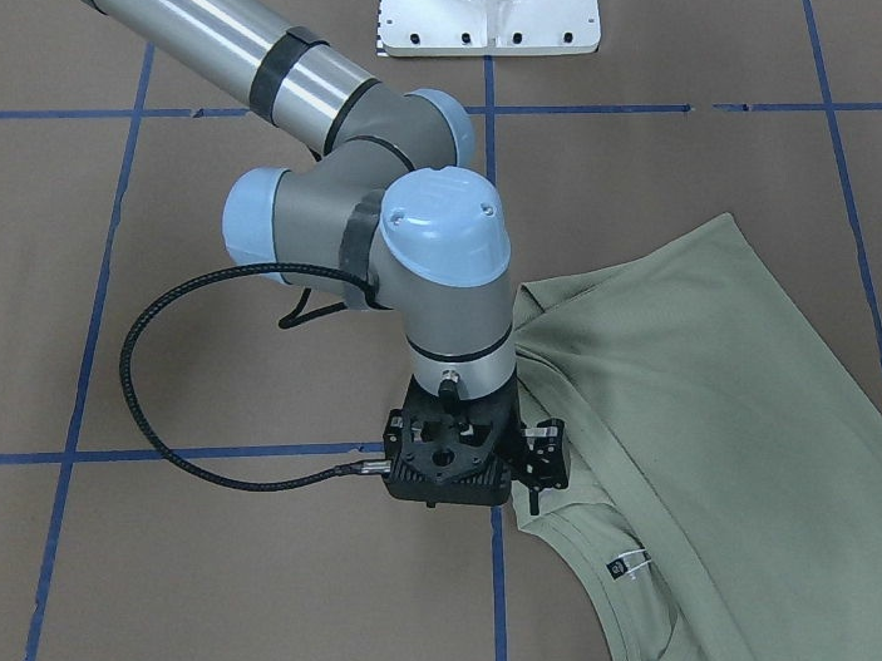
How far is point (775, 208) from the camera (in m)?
0.963
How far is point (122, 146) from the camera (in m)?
0.962
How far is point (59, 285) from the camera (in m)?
0.883
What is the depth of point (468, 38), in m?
1.023
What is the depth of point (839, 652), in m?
0.757
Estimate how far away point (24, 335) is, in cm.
85.5
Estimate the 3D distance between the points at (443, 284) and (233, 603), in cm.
41.5
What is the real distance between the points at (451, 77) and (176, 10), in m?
0.407
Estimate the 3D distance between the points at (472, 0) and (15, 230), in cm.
56.2
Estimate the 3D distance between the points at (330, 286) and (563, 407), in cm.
33.4
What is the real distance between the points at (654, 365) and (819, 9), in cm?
54.0
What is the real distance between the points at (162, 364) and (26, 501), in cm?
16.8
